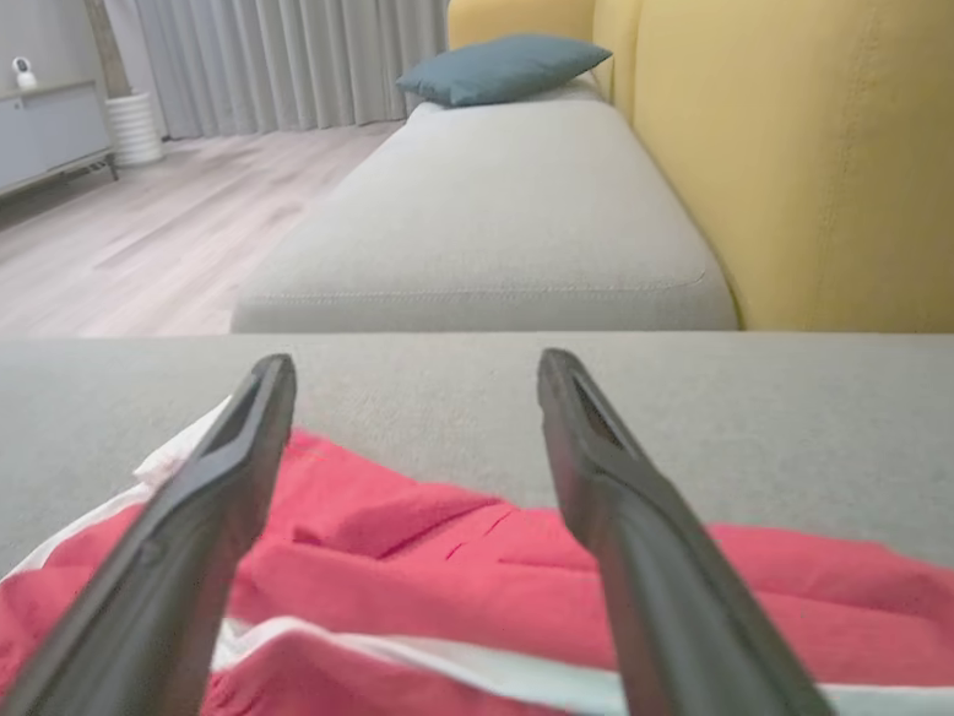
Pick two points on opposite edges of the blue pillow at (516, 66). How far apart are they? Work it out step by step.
Physical size ≈ 51.3 cm
Endpoints: (414, 93), (597, 46)
Size in pixels = √((597 − 414)² + (93 − 46)²) = 189 px
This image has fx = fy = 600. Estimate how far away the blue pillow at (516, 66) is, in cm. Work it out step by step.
Depth = focal length × physical size / size in pixels = 600 × 51.3 / 189 = 162.9 cm
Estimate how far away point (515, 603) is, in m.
0.20
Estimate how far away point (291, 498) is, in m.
0.29
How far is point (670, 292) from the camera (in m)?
0.60
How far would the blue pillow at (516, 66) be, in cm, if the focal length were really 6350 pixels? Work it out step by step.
Depth = focal length × physical size / size in pixels = 6350 × 51.3 / 189 = 1723.6 cm
